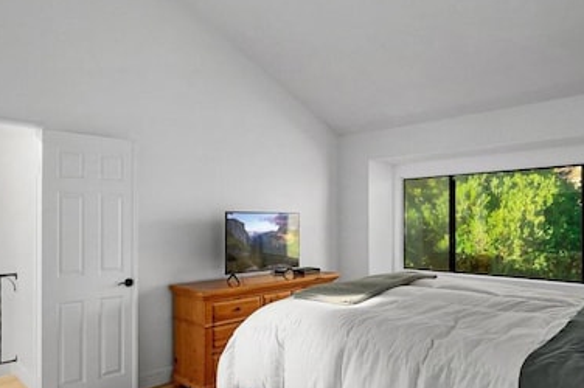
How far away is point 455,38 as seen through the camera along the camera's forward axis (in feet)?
11.6

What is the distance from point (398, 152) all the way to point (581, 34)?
74.3 inches

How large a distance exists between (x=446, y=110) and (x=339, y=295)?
101 inches

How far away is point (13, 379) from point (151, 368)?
1211 millimetres

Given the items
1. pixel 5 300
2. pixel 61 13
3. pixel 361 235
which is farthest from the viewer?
pixel 361 235

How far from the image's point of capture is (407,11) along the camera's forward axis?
3.39 metres

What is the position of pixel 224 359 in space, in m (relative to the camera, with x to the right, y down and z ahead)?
(-0.39, 0.95, 2.49)

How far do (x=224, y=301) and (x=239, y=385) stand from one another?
3.50 feet

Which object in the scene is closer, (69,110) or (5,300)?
(69,110)

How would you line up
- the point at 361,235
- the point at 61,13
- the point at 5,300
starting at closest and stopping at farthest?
the point at 61,13 → the point at 5,300 → the point at 361,235

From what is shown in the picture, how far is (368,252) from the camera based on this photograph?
5.07m

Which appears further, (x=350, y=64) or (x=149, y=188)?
(x=350, y=64)

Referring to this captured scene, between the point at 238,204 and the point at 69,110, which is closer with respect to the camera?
the point at 69,110

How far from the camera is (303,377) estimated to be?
2140 millimetres

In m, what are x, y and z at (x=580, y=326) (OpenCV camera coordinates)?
(1.21, 0.58, 2.11)

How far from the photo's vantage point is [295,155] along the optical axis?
481cm

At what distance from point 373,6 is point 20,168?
118 inches

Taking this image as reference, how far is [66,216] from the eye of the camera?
2.91 meters

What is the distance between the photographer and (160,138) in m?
3.59

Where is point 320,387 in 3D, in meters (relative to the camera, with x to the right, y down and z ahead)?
(0.12, 0.89, 2.07)

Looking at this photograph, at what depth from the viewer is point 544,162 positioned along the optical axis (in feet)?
14.3

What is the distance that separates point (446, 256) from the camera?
500cm

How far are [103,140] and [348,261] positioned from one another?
123 inches
